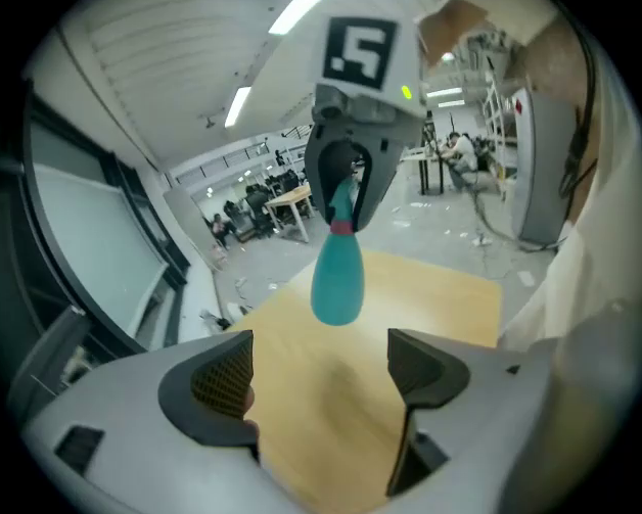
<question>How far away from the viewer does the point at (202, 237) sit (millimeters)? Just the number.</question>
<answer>2661</answer>
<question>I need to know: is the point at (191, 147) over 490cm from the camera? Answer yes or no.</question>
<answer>no</answer>
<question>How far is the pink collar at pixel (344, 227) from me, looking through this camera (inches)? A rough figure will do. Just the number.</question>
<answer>7</answer>
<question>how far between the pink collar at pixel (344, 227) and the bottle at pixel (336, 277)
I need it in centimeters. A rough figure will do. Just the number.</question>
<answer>6</answer>
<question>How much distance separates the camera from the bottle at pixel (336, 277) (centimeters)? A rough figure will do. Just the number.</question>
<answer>19</answer>
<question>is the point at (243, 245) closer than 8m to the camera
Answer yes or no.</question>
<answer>yes</answer>
